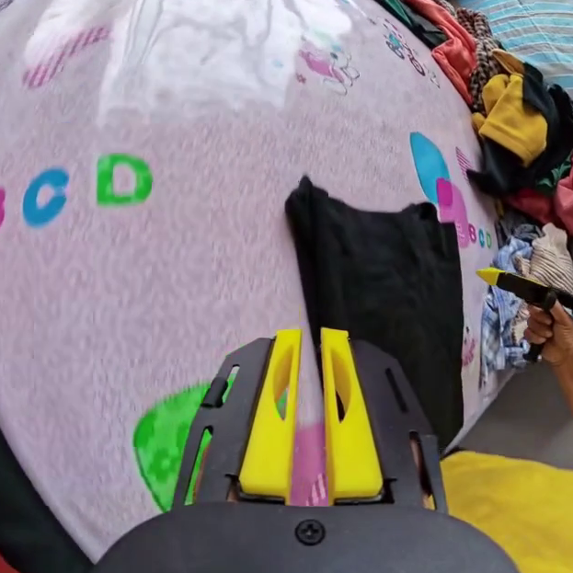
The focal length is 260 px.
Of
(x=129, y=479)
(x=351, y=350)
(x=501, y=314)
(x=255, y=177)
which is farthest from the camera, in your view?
(x=501, y=314)

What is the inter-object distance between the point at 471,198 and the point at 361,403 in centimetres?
63.9

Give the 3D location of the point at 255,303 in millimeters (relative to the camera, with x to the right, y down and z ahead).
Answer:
(-27, 15, 225)

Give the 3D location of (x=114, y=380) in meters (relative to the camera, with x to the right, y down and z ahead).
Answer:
(-0.127, 0.062, 0.155)

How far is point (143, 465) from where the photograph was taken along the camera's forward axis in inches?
6.07

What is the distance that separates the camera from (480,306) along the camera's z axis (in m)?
0.492

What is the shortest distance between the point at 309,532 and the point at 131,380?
17.2 centimetres

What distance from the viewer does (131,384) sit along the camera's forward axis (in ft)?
0.531

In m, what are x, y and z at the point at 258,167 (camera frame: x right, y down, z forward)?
(-0.026, -0.113, 0.236)

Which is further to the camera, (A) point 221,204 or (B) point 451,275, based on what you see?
(B) point 451,275

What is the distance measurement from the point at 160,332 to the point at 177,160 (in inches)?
5.51

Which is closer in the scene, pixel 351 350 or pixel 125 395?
pixel 351 350

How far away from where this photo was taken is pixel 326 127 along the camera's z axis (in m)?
0.284

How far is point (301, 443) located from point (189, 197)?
25.7 cm

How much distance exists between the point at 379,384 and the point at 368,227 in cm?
22.7

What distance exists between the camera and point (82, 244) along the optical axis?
0.502ft

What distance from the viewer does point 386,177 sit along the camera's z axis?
1.092 ft

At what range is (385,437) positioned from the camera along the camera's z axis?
64mm

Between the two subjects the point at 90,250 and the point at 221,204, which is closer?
the point at 90,250

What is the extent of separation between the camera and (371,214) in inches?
11.23

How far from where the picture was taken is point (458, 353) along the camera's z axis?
36.9 cm

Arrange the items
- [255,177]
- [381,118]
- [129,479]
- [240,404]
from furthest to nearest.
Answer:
1. [381,118]
2. [255,177]
3. [129,479]
4. [240,404]

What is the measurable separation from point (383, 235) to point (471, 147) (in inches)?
22.45
